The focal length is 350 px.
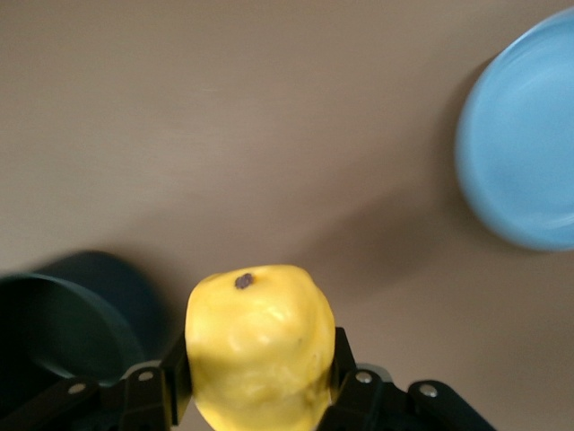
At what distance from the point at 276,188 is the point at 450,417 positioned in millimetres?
265

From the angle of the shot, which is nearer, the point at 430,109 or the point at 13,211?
the point at 430,109

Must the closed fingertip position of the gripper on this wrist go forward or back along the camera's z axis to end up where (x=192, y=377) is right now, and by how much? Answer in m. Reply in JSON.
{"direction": "back", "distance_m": 0.031}

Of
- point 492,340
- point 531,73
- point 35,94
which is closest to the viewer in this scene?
point 531,73

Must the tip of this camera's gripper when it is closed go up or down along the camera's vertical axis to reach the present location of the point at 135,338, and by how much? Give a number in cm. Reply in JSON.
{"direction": "down", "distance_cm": 4.0}

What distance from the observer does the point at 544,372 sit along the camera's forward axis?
360mm

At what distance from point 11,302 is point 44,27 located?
271 millimetres

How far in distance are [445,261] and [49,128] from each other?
0.41 metres

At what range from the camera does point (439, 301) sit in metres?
0.35

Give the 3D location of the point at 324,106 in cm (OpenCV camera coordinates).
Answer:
(3.3, -10.3, 32.4)

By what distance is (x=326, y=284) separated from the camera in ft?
1.16

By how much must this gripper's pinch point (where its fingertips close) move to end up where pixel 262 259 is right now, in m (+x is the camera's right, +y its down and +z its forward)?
(-0.016, -0.016, 0.189)

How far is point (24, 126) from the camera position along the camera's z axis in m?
0.34

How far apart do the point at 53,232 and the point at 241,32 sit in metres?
0.28

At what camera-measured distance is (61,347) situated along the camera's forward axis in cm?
37.1

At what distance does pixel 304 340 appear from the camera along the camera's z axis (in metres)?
0.12

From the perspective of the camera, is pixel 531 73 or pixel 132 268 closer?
pixel 531 73

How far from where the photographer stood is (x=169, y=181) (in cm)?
34.3

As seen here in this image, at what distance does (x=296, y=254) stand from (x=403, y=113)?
169 millimetres

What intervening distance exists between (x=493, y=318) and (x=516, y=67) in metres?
0.24

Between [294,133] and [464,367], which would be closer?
[294,133]

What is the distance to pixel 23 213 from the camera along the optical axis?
13.93 inches

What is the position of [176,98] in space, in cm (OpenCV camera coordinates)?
(-10.7, -11.3, 32.8)

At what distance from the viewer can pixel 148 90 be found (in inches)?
12.93

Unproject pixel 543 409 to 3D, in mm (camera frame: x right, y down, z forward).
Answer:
(271, 205, 367)

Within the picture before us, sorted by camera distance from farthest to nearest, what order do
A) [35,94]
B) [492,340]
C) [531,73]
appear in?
[492,340]
[35,94]
[531,73]

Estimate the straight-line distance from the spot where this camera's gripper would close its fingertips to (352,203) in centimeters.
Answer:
20.3
